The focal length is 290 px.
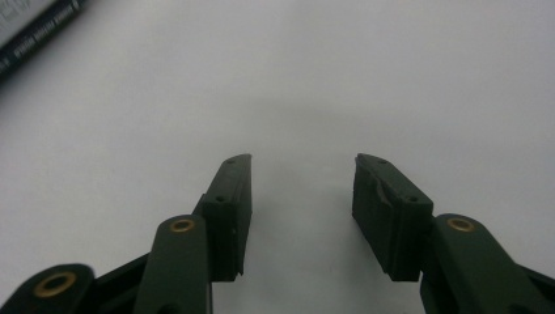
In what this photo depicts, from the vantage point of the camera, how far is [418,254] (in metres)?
0.07

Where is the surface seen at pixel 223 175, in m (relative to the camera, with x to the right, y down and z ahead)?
(-0.016, 0.005, 0.082)

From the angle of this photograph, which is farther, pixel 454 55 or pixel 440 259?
pixel 454 55

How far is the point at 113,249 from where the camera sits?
0.09 meters

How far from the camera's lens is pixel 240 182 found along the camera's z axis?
0.08 metres

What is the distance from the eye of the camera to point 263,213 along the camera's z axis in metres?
0.10

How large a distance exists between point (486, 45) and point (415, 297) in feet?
0.50

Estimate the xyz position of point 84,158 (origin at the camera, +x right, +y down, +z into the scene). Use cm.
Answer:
(-8.8, 0.1, 12.9)

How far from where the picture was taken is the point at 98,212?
99 millimetres

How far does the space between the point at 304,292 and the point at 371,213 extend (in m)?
0.03

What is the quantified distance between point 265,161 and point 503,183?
0.10 metres

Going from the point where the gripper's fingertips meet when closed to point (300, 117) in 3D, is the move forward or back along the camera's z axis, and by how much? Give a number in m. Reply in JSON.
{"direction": "forward", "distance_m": 0.025}

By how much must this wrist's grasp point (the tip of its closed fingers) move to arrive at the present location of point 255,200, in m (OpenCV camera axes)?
(-0.017, 0.009, -0.009)

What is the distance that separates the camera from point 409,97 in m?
0.14

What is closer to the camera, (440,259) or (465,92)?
(440,259)

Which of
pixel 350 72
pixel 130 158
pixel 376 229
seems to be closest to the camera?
pixel 376 229

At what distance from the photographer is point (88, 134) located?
0.14 metres

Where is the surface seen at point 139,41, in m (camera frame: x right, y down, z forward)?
(-0.081, -0.069, 0.167)

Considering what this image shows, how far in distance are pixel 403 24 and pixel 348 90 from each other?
0.07 m

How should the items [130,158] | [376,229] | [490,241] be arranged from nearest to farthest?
[490,241]
[376,229]
[130,158]

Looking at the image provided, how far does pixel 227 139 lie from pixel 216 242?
2.75 inches

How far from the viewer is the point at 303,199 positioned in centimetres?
11.2

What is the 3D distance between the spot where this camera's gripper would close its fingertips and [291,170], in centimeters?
1.4

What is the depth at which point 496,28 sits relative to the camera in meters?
0.17

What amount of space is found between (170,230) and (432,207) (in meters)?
0.06

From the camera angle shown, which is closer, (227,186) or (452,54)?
(227,186)

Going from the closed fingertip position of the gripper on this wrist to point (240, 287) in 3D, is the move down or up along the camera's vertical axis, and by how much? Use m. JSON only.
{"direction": "down", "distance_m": 0.035}
